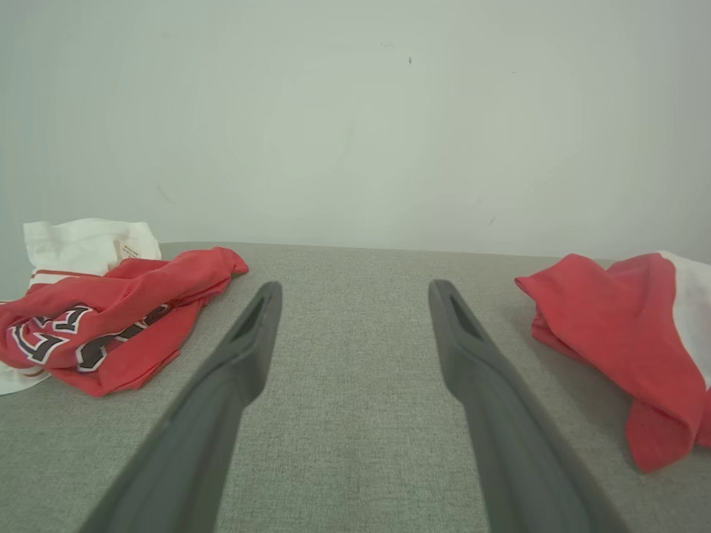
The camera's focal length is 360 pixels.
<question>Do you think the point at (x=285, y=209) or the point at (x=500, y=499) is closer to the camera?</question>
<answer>point at (x=500, y=499)</answer>
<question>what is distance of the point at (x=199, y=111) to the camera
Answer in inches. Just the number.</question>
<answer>22.4</answer>
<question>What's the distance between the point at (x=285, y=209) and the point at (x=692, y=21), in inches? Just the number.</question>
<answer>27.7</answer>
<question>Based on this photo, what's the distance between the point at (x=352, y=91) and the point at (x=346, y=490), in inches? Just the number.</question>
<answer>21.3</answer>
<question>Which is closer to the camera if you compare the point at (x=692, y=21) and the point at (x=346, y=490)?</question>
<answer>point at (x=346, y=490)</answer>
